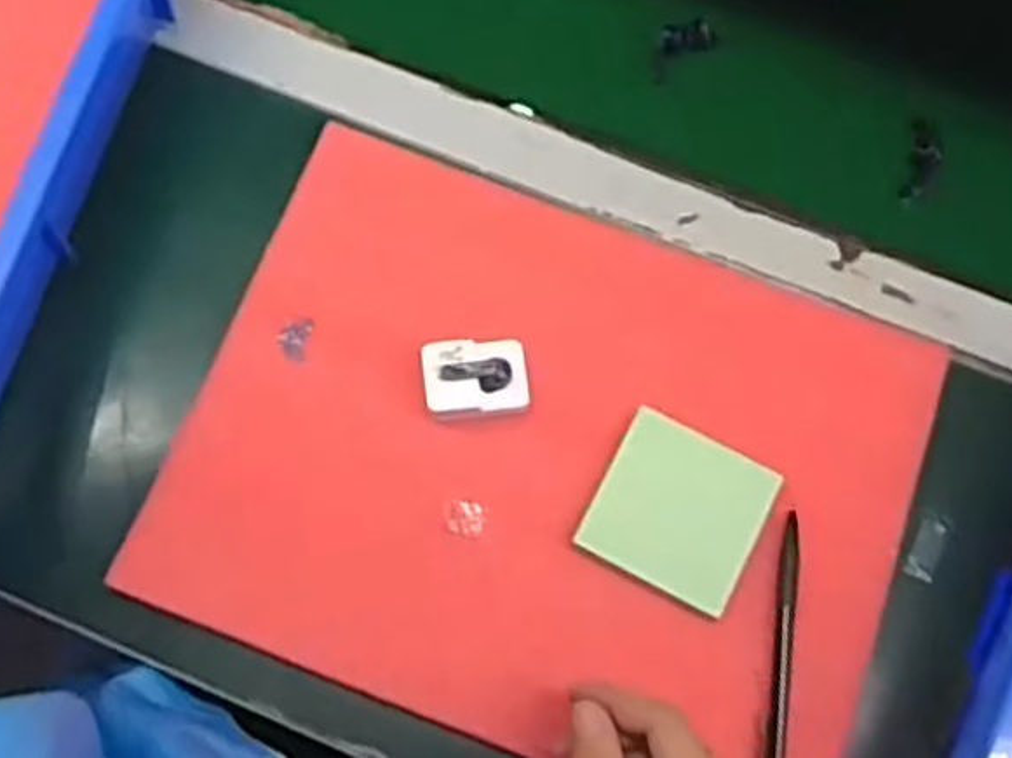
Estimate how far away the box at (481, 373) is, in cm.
56.2
